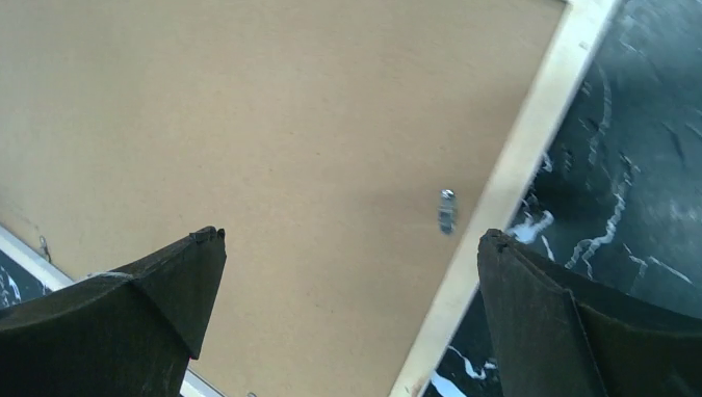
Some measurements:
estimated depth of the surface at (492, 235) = 133 millimetres
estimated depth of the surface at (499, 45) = 185 millimetres
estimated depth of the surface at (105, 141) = 321 millimetres
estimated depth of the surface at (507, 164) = 192 millimetres
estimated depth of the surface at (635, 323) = 68 millimetres
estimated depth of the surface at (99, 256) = 358 millimetres
